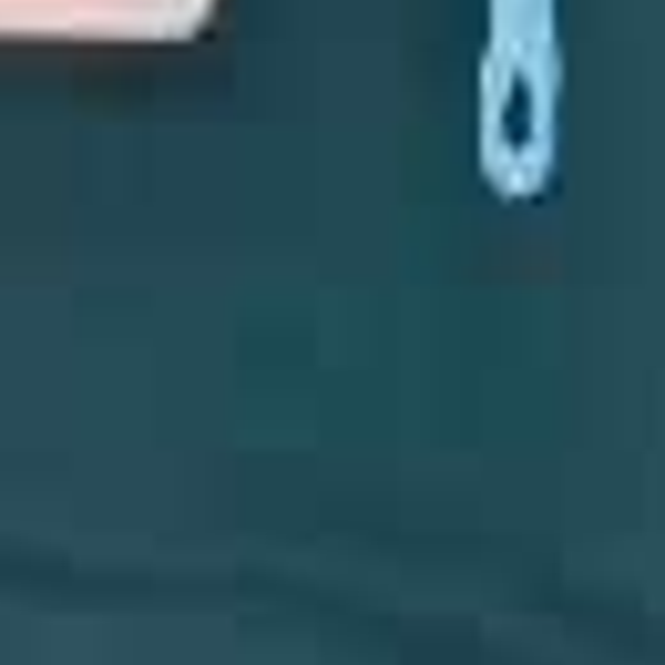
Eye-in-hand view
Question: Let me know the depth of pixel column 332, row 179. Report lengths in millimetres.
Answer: 322 millimetres

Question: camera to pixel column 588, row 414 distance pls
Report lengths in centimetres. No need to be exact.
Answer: 34 centimetres

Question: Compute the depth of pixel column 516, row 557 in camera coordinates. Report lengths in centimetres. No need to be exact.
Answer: 36 centimetres

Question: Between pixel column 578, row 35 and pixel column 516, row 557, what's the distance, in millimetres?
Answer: 115 millimetres

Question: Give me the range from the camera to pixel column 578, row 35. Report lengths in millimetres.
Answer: 309 millimetres

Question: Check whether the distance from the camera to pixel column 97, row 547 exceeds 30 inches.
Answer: no

